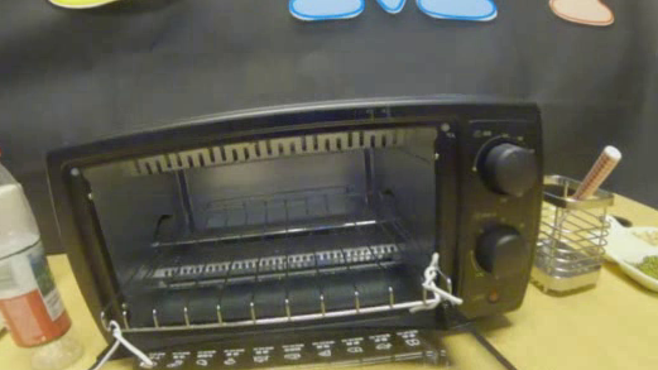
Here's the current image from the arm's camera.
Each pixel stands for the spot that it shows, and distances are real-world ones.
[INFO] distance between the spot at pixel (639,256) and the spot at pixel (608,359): 0.22 metres
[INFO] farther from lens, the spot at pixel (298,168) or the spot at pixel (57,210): the spot at pixel (298,168)
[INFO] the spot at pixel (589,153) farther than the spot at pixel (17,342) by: 0.44 metres
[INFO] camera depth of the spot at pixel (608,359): 0.23 metres
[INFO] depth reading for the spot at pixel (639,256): 0.37 metres
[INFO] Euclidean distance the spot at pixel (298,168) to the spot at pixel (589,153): 0.58 metres
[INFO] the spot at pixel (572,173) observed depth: 0.69 metres
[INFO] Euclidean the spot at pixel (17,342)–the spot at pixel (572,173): 0.89 metres
